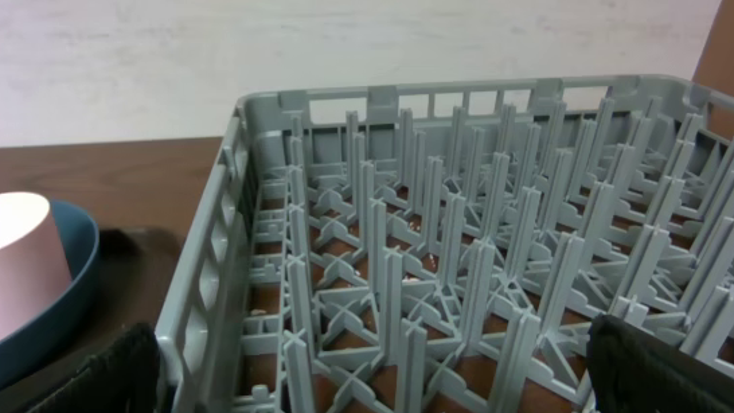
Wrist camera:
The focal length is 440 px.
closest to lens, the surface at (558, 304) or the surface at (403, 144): surface at (558, 304)
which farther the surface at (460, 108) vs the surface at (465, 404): surface at (460, 108)
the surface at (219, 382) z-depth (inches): 9.1
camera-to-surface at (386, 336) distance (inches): 10.6
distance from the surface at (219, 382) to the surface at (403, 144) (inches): 11.4
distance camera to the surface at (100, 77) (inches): 21.0
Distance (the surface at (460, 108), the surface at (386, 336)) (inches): 10.5
